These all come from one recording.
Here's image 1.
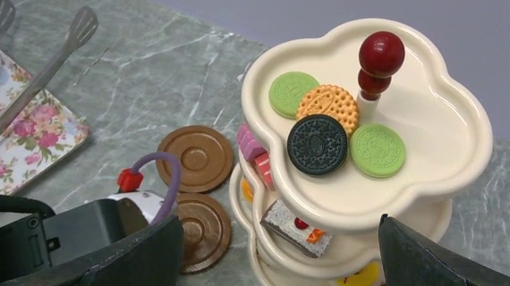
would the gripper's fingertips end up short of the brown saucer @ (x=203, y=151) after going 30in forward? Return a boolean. False
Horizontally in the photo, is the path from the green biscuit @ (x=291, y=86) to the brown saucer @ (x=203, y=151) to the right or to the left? left
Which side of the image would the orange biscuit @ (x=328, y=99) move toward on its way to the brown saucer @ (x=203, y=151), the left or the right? left
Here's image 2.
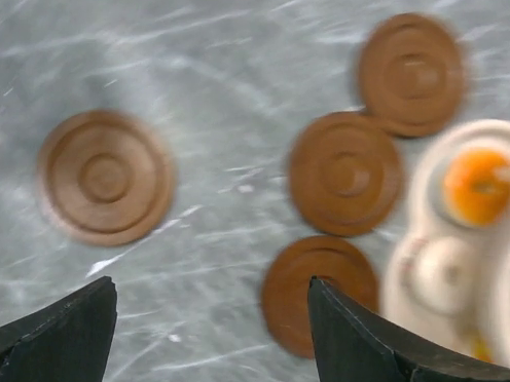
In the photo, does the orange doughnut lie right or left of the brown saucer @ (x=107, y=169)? right
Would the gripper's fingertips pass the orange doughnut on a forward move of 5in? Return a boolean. False
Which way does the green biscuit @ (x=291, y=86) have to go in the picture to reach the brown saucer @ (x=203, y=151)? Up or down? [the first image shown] down
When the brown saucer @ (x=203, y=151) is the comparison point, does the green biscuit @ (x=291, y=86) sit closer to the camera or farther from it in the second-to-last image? closer
